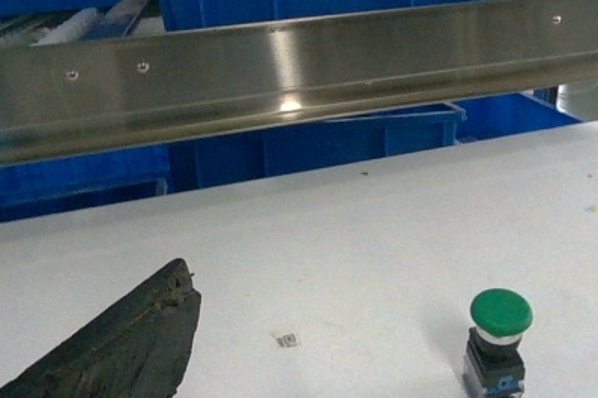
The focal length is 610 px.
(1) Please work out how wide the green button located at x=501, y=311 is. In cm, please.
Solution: approximately 3.6 centimeters
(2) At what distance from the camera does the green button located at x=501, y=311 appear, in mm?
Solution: approximately 363 millimeters
